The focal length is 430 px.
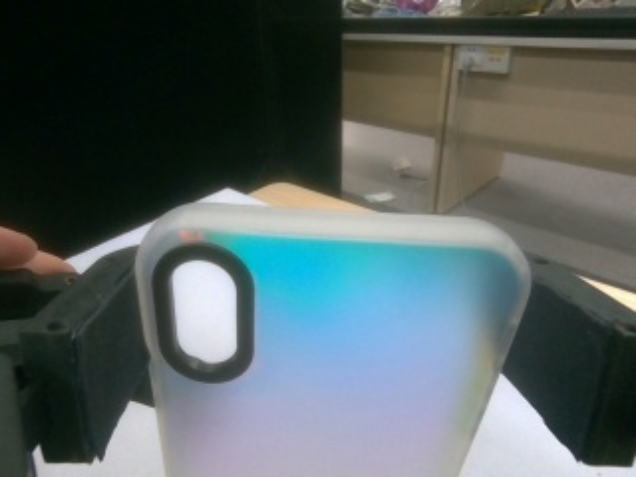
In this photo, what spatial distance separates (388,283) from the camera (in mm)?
76

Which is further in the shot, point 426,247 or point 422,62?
point 422,62

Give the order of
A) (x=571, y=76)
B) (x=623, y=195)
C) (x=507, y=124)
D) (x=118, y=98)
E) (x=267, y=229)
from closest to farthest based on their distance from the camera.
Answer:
(x=267, y=229) → (x=118, y=98) → (x=571, y=76) → (x=507, y=124) → (x=623, y=195)

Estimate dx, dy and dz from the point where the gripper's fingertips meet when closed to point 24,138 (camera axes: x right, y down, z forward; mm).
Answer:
(-651, -230, 789)

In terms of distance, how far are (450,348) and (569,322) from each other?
0.022 m

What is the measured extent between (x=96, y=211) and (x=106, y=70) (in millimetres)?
366

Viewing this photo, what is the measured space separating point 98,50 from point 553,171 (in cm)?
213.5

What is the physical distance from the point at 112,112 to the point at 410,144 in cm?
194.5

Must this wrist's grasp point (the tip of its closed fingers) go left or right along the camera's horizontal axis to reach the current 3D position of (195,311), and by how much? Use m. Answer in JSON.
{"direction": "left", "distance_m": 0.021}

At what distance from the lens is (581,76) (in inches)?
54.40

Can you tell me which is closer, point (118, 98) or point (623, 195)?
point (118, 98)

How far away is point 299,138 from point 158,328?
1532mm

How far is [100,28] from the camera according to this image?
1.015 metres

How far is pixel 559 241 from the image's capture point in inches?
67.47

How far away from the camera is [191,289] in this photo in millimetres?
74

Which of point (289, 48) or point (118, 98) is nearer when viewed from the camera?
point (118, 98)

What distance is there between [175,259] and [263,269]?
1.5 cm

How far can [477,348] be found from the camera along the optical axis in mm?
83

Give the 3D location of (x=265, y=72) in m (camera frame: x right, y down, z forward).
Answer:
(-0.182, -0.566, 1.459)

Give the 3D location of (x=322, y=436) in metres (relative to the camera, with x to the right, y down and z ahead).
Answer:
(0.001, 0.041, 0.090)

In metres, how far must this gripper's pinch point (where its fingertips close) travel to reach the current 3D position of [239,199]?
0.461

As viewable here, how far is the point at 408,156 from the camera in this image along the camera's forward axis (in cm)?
252.4

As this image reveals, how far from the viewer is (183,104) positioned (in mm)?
1272

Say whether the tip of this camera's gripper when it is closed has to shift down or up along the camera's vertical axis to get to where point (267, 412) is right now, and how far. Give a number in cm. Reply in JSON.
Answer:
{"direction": "down", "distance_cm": 2.8}

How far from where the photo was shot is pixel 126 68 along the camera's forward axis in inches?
42.87

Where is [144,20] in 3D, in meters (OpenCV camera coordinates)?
(-0.464, -0.581, 1.109)

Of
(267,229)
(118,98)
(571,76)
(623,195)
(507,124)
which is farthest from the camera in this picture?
(623,195)
